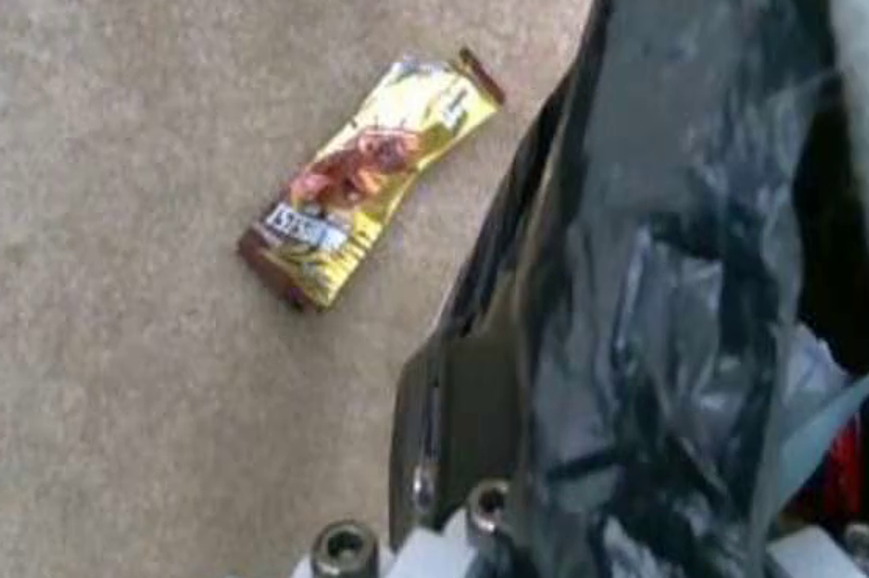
the gold-brown snack packet at <324, 221> how wide
A) 0.045 metres
B) 0.032 metres
C) 0.063 metres
C

So how far away from us is the gold-brown snack packet at <324, 221> in this picture?
A) 0.529 metres
B) 1.088 metres
A

